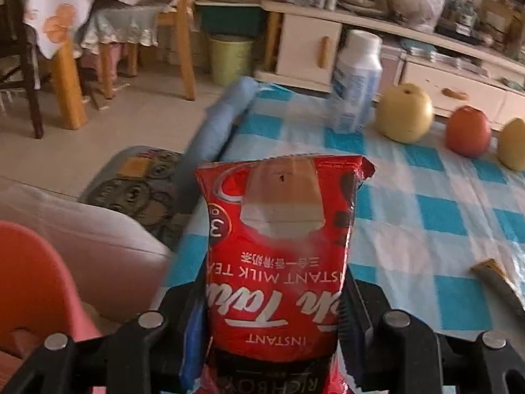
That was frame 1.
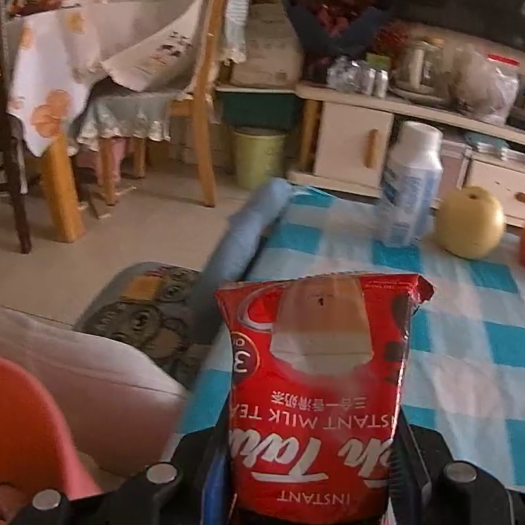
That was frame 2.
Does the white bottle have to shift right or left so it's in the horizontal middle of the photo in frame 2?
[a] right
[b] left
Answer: b
